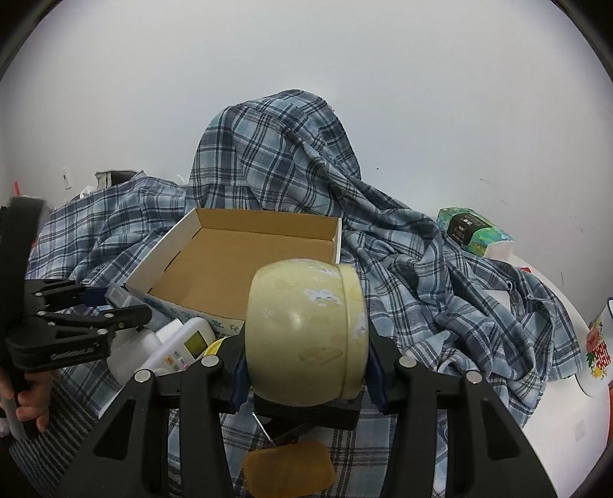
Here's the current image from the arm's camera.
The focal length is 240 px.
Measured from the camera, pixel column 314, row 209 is 34 centimetres away.
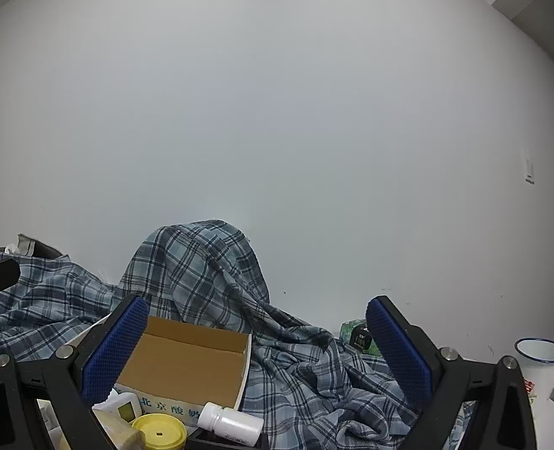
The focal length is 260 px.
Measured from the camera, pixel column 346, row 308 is 57 centimetres away.
